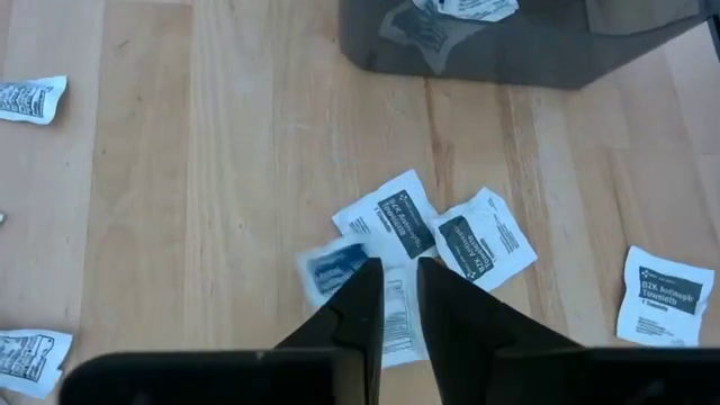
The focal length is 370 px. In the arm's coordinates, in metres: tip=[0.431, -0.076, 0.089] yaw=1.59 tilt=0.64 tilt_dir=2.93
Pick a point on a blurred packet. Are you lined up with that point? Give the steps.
Blurred packet: at (334, 270)
Spot straight below the gripper: (354, 286)
Offset right in the image ≈ -0.011 m
Offset up in the image ≈ 0.008 m
Image right, in the arm's axes = (cos(yaw), sin(yaw)) = (cos(1.59), sin(1.59)) = (-0.019, 1.000)
Image up, in the arm's axes = (-sin(yaw), cos(yaw)) = (-1.000, -0.019)
Move = offset right × image right + offset up × image up = -0.011 × (-0.019, 1.000) + 0.008 × (-1.000, -0.019) = (-0.008, -0.011) m
New position = tip + move = (0.431, -0.076) + (-0.008, -0.011) = (0.423, -0.087) m
Distance to move = √((-0.008)² + (-0.011)²) = 0.014 m
Lined up (within 0.02 m)? 0.014 < 0.02, so yes
